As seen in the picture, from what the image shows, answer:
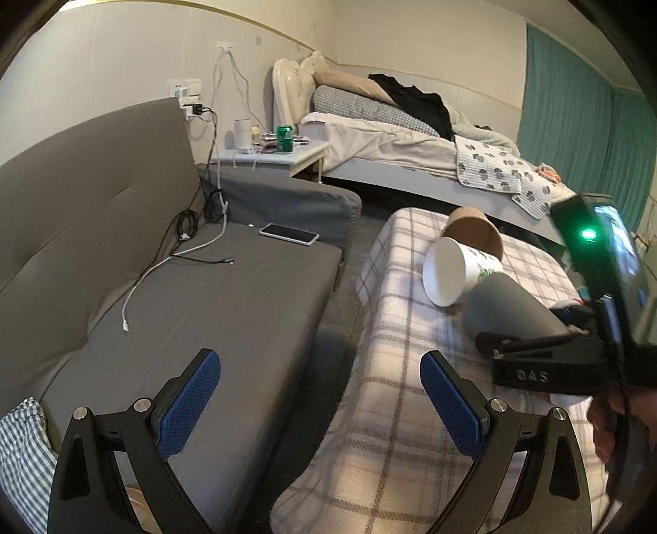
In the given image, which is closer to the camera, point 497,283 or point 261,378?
point 497,283

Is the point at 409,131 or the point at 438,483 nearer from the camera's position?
the point at 438,483

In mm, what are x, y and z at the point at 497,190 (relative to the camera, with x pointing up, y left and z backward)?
(496, -980, -1066)

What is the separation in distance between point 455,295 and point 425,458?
15.5 centimetres

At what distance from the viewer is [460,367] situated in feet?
0.634

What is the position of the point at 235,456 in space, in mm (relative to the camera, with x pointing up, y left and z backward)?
(-254, 121, -288)

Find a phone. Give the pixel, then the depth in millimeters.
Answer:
(288,234), 716 millimeters

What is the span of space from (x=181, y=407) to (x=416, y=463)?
0.154 meters

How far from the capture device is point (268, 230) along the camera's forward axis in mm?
732

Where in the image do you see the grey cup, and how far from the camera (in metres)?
(509, 306), 0.164 metres

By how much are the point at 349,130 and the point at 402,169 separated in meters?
0.361

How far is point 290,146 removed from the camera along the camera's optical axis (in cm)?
87.6

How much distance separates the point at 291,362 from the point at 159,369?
24.9cm

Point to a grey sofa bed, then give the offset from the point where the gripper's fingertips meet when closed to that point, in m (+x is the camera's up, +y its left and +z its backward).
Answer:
(230, 296), offset (0.002, 0.192, -0.398)

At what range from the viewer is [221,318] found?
0.480 meters

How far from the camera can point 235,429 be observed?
32.0cm

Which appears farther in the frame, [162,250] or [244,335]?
[162,250]

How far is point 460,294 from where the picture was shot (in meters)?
0.219

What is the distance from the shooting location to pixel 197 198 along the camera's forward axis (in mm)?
704

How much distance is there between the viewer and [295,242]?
695 mm
